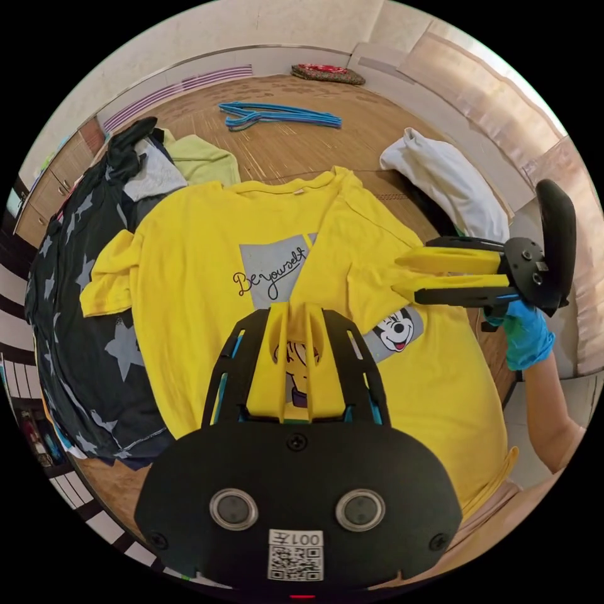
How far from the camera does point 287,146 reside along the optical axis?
344 millimetres

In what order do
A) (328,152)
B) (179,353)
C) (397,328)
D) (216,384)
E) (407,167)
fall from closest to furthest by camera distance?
(216,384) < (179,353) < (397,328) < (407,167) < (328,152)

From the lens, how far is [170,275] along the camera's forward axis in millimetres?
174

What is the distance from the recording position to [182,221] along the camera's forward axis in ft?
0.649

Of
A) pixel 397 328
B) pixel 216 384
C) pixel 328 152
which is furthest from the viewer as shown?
pixel 328 152

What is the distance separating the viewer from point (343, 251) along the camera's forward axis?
232mm

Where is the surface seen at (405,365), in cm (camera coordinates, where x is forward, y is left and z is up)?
(18.6, -12.2, -7.2)

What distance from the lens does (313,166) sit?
0.324m

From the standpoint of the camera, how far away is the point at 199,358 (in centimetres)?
16.2

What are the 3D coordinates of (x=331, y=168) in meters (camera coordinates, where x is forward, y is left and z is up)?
(0.322, -0.060, 0.303)

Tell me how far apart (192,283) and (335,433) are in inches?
7.95

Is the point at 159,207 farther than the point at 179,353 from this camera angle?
Yes

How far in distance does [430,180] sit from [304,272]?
1.109 ft

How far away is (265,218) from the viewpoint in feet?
0.786

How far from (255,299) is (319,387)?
0.479ft

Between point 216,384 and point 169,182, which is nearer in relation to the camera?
point 216,384

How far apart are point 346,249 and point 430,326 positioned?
156 millimetres

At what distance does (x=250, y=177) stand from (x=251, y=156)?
0.313 feet

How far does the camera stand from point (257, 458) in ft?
0.134

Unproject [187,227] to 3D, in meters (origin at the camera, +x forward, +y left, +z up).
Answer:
(0.196, 0.160, 0.107)

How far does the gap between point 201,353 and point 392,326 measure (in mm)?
217

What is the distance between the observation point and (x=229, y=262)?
199mm

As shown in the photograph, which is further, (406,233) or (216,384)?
(406,233)
